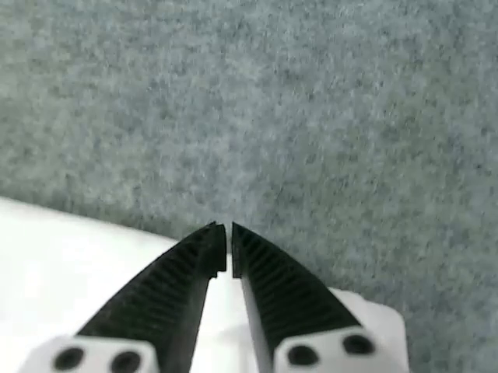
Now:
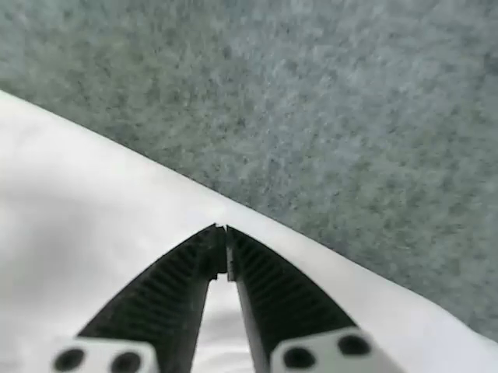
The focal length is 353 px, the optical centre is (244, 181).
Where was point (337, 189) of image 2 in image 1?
[138, 180]
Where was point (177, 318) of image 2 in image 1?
on the gripper
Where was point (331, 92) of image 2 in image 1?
[98, 100]
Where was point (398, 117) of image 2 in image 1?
[165, 102]
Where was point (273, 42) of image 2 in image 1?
[34, 77]
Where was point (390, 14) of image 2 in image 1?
[122, 26]
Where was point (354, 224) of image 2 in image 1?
[167, 205]
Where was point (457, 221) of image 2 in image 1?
[259, 173]
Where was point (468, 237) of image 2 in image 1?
[275, 184]
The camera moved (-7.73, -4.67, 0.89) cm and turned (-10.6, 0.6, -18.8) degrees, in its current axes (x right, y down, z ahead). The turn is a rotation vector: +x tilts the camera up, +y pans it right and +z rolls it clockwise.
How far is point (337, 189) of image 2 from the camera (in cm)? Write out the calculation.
Same point in image 1: (138, 180)
Lens distortion: small
With the camera's turn undone = (138, 180) rotated by (10.6, -0.6, 18.8) degrees = (148, 79)
Disparity in x = 148 - 337 = -189 px
Pixels from centre = 148 - 244 = -96 px
Depth = (focal length × move right - pixels from centre × move ahead) / disparity = (353 × (-7.73) - (-96) × 0.89) / (-189) = (-2728.69 - (-85.44)) / (-189) = -2643.25 / (-189) = 14.0 cm
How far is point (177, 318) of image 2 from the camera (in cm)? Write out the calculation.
Same point in image 1: it moves with the camera, so can't triangulate
Depth by eye ≈ 8.6 cm
